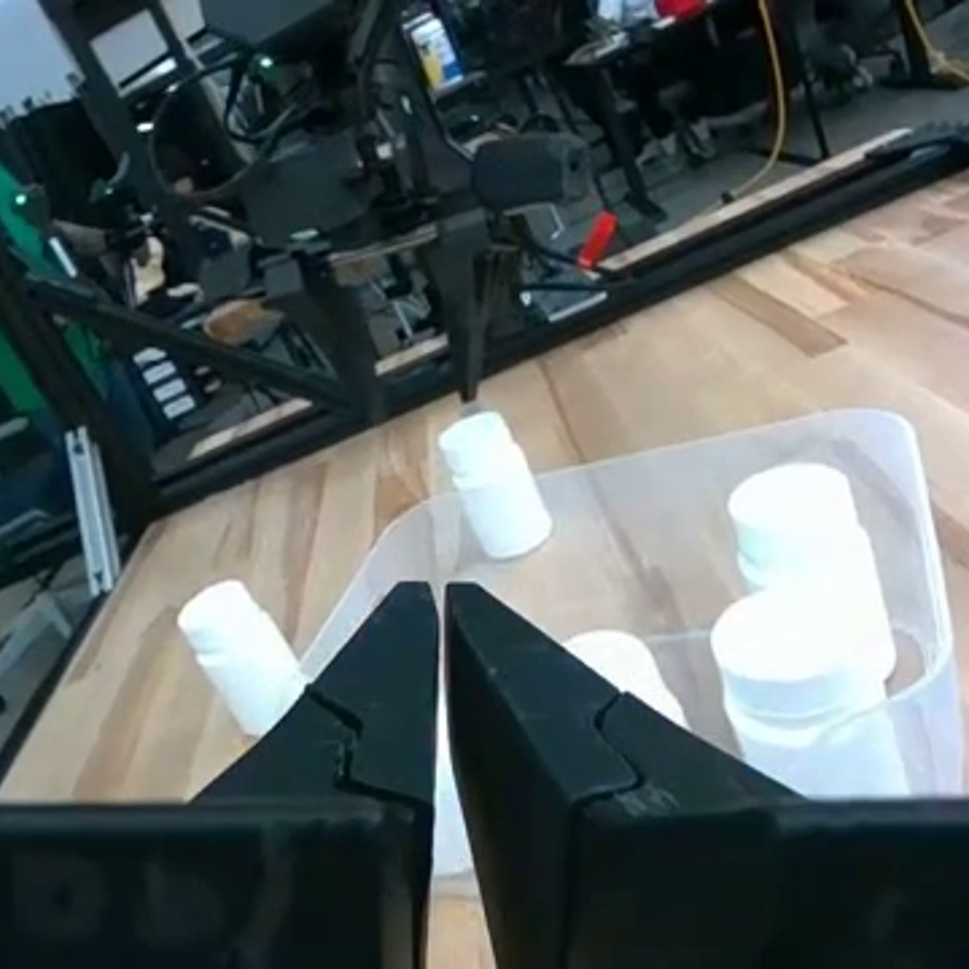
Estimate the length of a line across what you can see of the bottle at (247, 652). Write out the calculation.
True size ≈ 3.8 cm
Endpoints: (210, 677), (277, 633)
Apparent size = √((277 - 210)² + (677 - 633)²) = 80 px
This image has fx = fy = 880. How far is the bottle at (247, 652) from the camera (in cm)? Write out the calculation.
Depth = focal length × true size / apparent size = 880 × 3.8 / 80 = 41.8 cm
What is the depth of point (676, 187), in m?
3.89
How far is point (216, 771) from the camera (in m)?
0.43
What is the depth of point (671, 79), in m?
3.85
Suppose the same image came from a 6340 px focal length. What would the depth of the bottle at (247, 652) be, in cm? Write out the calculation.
Depth = focal length × true size / apparent size = 6340 × 3.8 / 80 = 301.1 cm
